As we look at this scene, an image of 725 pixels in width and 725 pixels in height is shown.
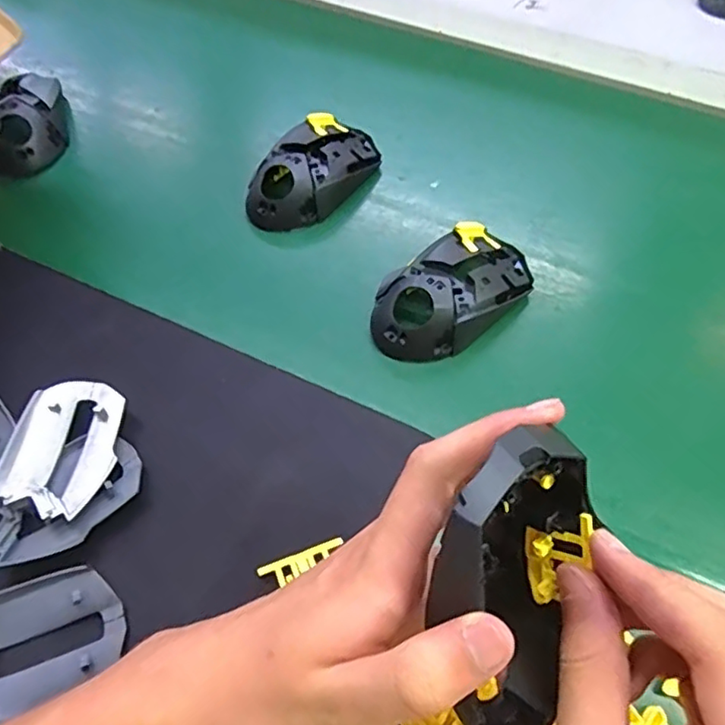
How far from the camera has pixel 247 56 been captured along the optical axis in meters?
0.63

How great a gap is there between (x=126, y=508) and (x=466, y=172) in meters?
0.35

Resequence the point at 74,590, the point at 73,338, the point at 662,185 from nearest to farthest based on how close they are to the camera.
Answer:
the point at 74,590 → the point at 73,338 → the point at 662,185

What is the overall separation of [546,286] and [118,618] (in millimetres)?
333

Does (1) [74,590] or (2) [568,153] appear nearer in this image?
(1) [74,590]

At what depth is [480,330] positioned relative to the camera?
39.3cm

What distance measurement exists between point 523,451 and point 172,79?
58.6 cm

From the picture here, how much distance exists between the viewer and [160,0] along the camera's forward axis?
63.3 cm

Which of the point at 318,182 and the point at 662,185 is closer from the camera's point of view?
the point at 318,182

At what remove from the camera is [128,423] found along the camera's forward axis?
13.65 inches

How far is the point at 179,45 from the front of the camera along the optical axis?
62.3 centimetres

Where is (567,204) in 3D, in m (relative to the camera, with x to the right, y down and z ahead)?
(0.160, -0.123, 0.483)

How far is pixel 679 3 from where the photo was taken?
2.074 feet

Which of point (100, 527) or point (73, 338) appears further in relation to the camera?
point (73, 338)

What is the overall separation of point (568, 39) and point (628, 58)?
60 mm

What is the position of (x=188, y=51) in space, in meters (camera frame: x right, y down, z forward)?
(-0.177, -0.317, 0.625)

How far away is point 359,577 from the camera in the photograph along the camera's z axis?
0.20m

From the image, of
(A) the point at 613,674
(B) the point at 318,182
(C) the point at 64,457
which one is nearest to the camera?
(A) the point at 613,674

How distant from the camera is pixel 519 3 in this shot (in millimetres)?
632

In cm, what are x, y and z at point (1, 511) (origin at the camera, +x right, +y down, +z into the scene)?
(-19.1, 7.9, 31.8)

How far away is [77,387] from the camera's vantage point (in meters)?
0.35

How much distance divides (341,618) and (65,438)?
224 millimetres

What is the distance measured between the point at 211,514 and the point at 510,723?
0.18 metres
